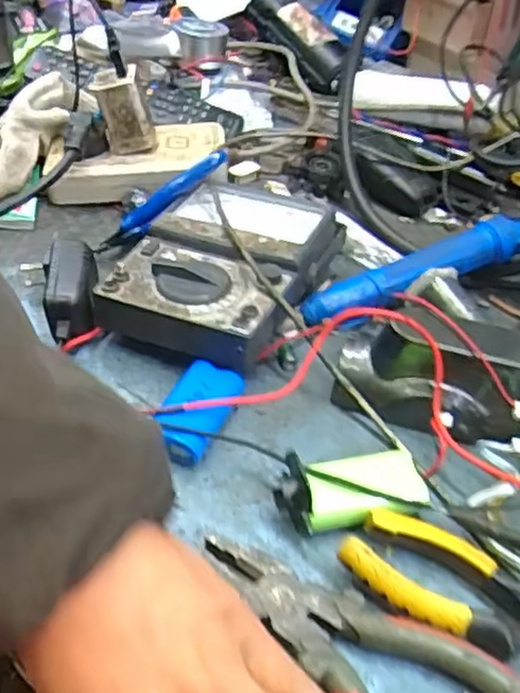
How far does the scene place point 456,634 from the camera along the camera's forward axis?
30.8cm

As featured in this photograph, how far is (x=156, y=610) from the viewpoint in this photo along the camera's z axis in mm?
270

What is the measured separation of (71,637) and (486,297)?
15.65 inches

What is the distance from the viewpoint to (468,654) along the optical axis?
29.9 centimetres

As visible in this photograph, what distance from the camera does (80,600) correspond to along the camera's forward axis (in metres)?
0.266

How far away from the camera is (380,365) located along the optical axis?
1.417 ft

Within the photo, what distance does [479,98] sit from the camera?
26.56 inches

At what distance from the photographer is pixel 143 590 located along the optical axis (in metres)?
0.272

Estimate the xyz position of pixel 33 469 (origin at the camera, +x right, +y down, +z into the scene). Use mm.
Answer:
(-84, 46, 255)

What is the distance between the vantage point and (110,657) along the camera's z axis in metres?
0.262

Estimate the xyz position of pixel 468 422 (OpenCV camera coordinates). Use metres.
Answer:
(0.122, 0.046, 0.413)

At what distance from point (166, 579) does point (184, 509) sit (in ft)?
0.281

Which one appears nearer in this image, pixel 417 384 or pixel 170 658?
pixel 170 658

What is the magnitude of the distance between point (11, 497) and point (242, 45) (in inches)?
27.08

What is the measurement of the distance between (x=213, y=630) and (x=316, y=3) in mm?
828

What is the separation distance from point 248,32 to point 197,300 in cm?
50.5

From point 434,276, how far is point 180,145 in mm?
245

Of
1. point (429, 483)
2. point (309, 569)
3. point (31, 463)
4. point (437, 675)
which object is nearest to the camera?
point (31, 463)

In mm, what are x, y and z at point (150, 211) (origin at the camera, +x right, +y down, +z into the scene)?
(-81, -99, 521)

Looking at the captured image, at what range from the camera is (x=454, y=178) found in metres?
0.638

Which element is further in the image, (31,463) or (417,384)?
(417,384)

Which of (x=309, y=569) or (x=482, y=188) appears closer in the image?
(x=309, y=569)

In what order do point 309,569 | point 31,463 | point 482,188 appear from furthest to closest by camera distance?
point 482,188, point 309,569, point 31,463
